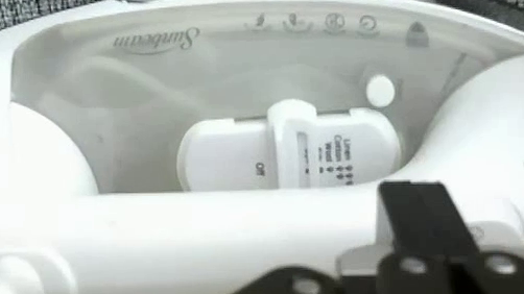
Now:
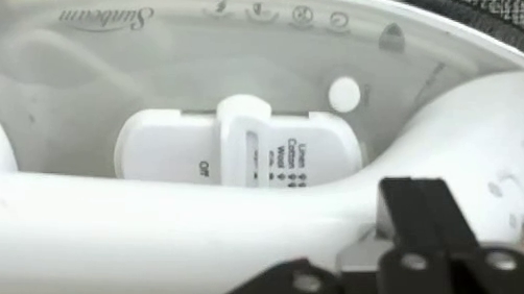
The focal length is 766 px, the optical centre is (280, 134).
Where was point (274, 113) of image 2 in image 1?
[318, 113]
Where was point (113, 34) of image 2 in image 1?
[165, 55]
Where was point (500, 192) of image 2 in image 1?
out of view
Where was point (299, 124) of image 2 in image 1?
[342, 121]
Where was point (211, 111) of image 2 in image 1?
[262, 116]
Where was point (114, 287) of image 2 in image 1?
[215, 288]
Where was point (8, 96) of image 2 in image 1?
[80, 121]
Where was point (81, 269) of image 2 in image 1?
[186, 275]
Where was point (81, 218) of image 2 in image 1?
[181, 231]
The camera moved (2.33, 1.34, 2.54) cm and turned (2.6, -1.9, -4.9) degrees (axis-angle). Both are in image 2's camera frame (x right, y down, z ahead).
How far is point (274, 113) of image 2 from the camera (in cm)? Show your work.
Match in image 1: (318, 113)
Lens distortion: small
Corrected for the turn = (318, 113) rotated by (-2.6, 1.9, 4.9) degrees = (344, 152)
Shift in x = 344 - 274 = 70 px
Pixels from centre = 344 - 280 = 64 px
Depth = (focal length * move right - pixels from centre * move ahead) / shift = (766 * 2.33 - 64 * 2.54) / 70 = (1784.78 - 162.56) / 70 = 1622.22 / 70 = 23.2 cm
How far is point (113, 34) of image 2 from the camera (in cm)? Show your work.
Match in image 1: (165, 55)
Lens distortion: small
Corrected for the turn = (165, 55) rotated by (-2.6, 1.9, 4.9) degrees = (197, 82)
Shift in x = 197 - 113 = 84 px
Pixels from centre = 197 - 280 = -83 px
Depth = (focal length * move right - pixels from centre * move ahead) / shift = (766 * 2.33 - (-83) * 2.54) / 84 = (1784.78 - (-210.82)) / 84 = 1995.6 / 84 = 23.8 cm
